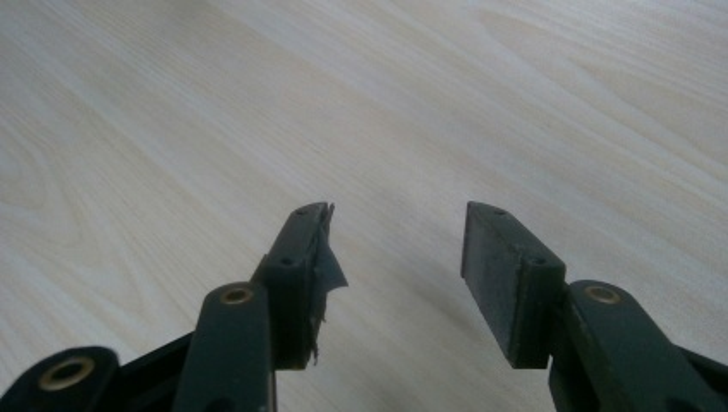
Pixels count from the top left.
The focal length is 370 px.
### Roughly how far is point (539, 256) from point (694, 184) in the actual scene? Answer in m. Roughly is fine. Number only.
0.11

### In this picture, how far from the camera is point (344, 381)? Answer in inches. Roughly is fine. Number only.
5

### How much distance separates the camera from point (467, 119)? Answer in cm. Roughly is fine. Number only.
16

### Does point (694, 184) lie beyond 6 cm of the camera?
Yes

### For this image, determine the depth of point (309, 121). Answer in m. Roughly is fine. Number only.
0.17

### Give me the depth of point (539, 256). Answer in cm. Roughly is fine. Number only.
7

